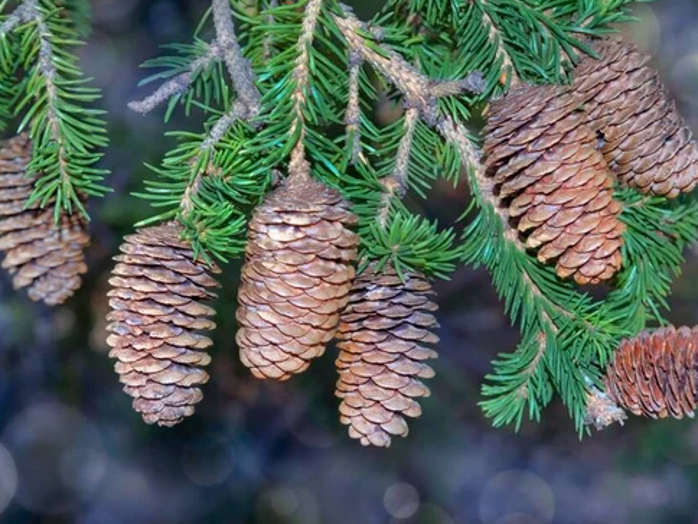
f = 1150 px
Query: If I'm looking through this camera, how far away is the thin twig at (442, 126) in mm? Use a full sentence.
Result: The camera sees the thin twig at (442, 126) at a depth of 305 mm.
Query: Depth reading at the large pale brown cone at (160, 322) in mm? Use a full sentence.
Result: Relative to the camera, the large pale brown cone at (160, 322) sits at a depth of 289 mm.
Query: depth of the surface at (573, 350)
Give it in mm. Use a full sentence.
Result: The surface at (573, 350) appears at a camera distance of 308 mm.
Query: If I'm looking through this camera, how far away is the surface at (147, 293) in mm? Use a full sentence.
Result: The camera is separated from the surface at (147, 293) by 288 mm.
